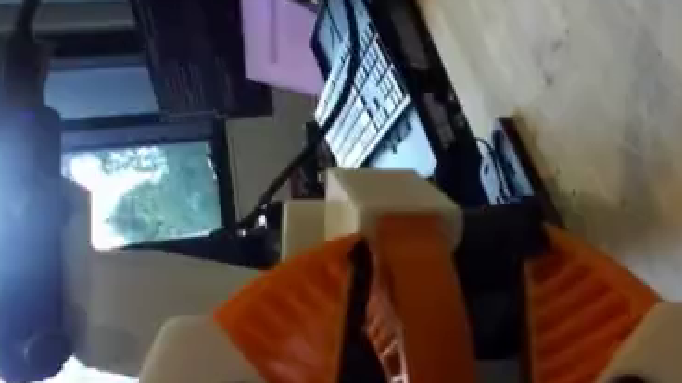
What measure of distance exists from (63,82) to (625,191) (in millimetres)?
3694

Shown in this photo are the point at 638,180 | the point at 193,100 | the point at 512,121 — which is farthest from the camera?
the point at 193,100

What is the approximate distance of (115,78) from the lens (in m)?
3.71

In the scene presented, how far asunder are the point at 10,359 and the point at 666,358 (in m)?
0.27

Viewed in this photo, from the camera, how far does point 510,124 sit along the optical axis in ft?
1.63

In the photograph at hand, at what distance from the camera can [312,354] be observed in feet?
0.41

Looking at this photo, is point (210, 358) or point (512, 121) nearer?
point (210, 358)

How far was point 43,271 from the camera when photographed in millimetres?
301

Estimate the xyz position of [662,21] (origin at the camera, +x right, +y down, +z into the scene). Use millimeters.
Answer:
(154, -82, 314)

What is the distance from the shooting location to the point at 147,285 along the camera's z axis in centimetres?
31.0

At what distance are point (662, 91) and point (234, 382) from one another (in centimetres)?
27.7

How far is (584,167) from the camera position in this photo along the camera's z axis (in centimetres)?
39.8

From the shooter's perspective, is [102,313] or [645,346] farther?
[102,313]

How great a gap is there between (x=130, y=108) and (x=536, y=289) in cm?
377.4

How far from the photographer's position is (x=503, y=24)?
50.3 centimetres

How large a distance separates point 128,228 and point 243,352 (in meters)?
3.66

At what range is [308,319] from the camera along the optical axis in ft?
0.44

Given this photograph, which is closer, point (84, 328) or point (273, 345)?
point (273, 345)

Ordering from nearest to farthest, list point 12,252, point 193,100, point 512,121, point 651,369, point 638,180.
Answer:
1. point 651,369
2. point 12,252
3. point 638,180
4. point 512,121
5. point 193,100

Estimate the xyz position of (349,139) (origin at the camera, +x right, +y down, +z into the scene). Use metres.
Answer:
(0.013, -0.072, 0.953)

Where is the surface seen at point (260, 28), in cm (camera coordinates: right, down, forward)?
(-23.7, -49.1, 211.3)

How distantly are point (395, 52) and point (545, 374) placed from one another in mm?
615

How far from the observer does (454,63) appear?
621 millimetres
